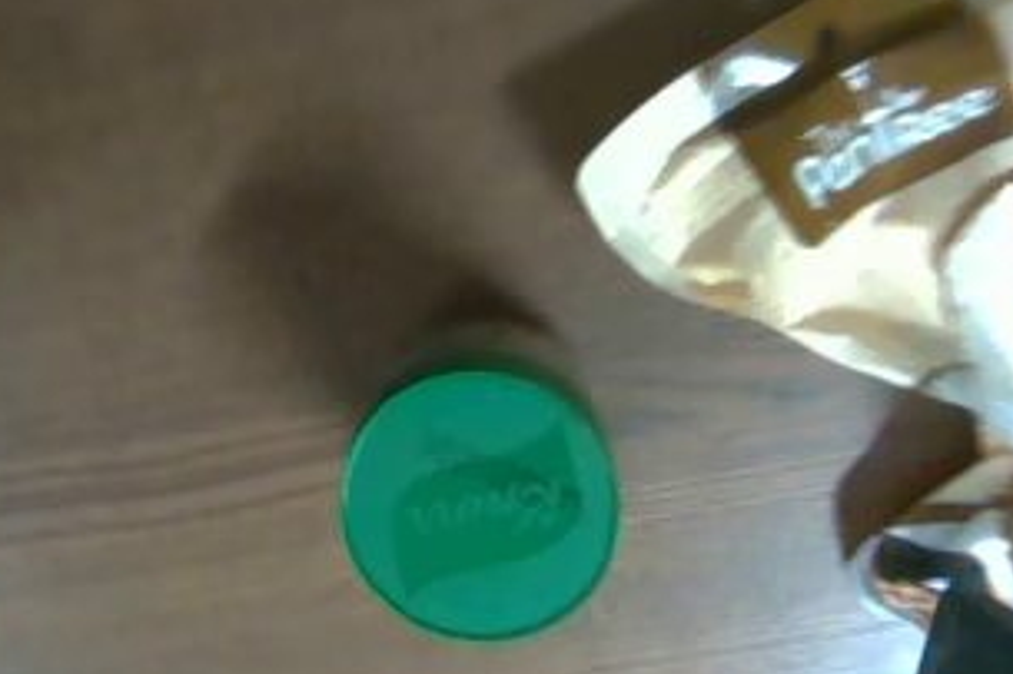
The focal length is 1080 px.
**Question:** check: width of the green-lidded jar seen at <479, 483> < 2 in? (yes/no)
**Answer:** no

